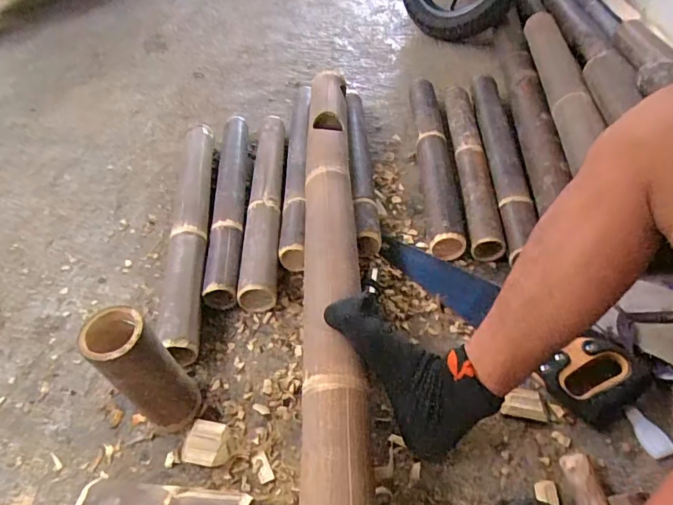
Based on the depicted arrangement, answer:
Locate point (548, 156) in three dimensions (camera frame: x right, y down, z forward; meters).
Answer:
(0.389, -0.176, 0.867)

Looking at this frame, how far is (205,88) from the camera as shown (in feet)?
4.252

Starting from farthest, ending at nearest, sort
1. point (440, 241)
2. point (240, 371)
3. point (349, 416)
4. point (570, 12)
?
point (570, 12), point (440, 241), point (240, 371), point (349, 416)

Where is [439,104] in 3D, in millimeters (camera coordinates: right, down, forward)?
(231, -331, 1056)

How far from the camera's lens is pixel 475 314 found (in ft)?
2.457

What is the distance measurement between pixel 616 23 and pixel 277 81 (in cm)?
82.2

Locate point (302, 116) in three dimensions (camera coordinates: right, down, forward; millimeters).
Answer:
(-72, -290, 1006)

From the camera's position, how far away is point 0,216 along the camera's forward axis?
0.974 metres

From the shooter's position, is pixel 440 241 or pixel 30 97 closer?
pixel 440 241

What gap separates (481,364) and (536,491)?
0.180m

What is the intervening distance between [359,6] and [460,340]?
132.6cm

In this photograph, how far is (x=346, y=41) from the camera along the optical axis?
4.742ft

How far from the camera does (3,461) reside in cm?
62.7

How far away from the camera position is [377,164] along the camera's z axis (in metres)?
1.018

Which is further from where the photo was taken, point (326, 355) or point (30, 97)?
point (30, 97)

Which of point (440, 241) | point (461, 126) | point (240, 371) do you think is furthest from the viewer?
point (461, 126)

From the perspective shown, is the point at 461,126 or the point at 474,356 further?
the point at 461,126

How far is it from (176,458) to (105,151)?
78.5cm

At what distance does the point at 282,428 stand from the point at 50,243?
0.613m

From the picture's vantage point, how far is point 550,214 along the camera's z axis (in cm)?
48.9

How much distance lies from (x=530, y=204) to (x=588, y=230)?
15.67 inches

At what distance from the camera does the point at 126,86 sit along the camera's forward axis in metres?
1.337

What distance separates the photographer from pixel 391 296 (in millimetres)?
776
